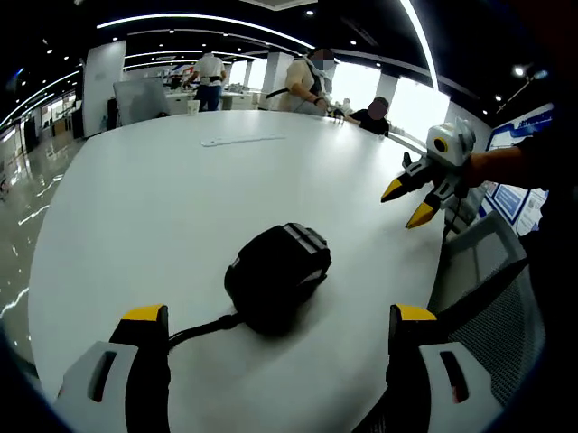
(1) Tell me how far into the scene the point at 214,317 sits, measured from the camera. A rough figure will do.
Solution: 15 centimetres.
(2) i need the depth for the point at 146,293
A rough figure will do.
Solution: 15 centimetres.
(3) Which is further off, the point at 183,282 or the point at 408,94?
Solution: The point at 408,94.
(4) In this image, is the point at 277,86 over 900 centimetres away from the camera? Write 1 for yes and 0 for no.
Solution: 0
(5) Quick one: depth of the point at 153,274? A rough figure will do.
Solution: 17 centimetres.
